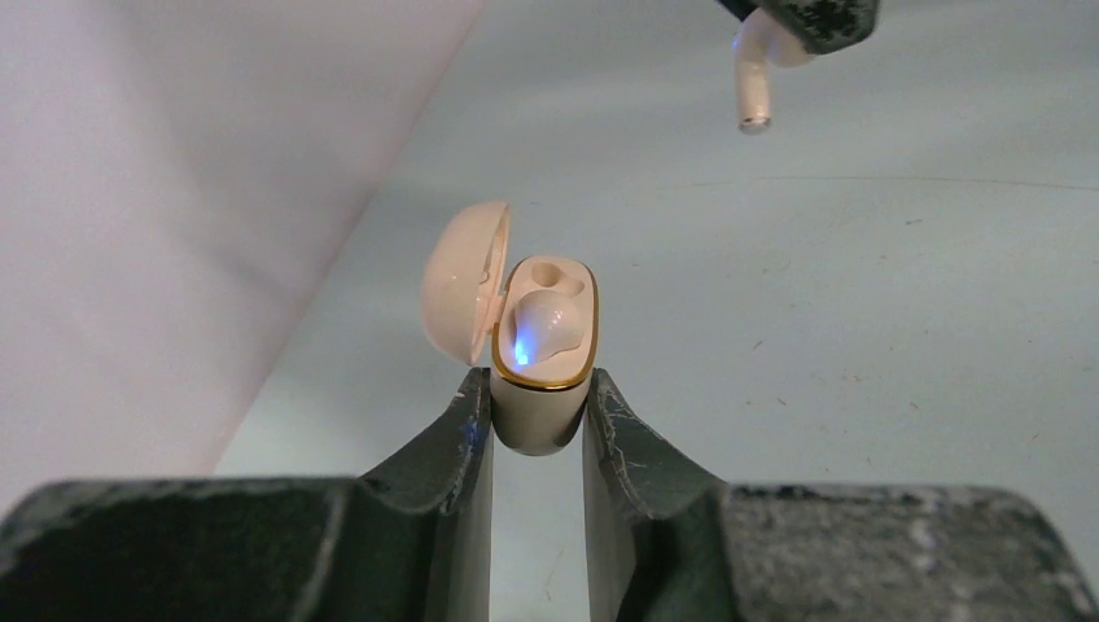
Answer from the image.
Could you tell me the width of the pale earbud near (547, 314) (centimetres)? Answer in a sentence.
=> I'd estimate 1.5 centimetres.
distance camera the pale earbud near (547, 314)
In centimetres, please. Answer in a sentence.
=> I'd estimate 11.8 centimetres.
Estimate the distance between the camera and the charging case near (467, 310). In centimetres, please. Tell me briefly.
=> 11.2 centimetres or so.
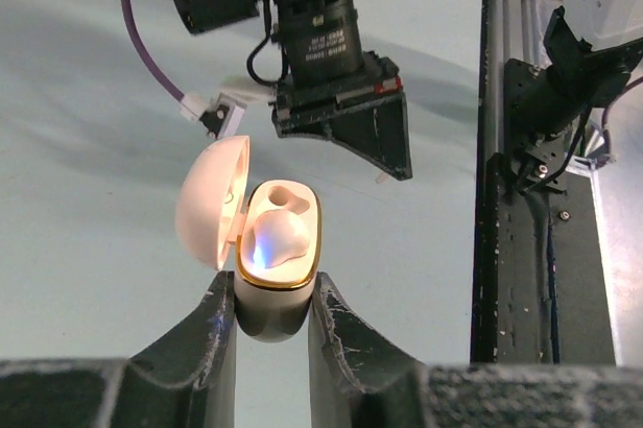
distance camera the lid near (214, 186)
In centimetres, please. Answer in a sentence.
=> I'd estimate 11.9 centimetres.
Estimate the distance between the camera and the beige charging case near (217, 222). In centimetres, please. Tell me briefly.
=> 11.6 centimetres or so.
